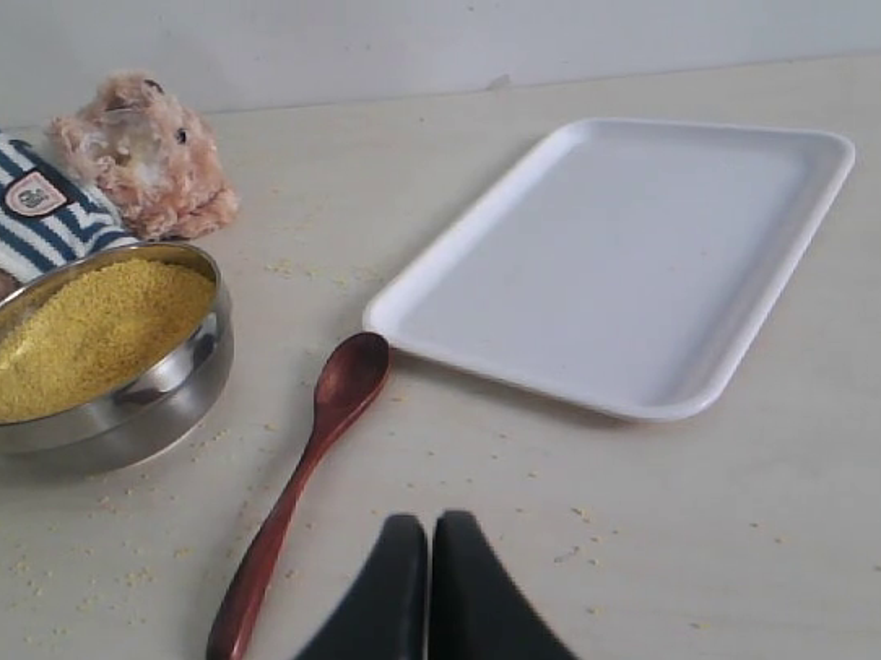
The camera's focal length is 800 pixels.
Which way, right or left, should you tell someone standing behind the camera and facing the same way to turn so the tray at <633, 244> is straight ahead?
Answer:
Right.
Suppose the metal bowl at <163, 392> gets bumped leftward in the photo. Does that move it toward the centre?
Answer:
No.
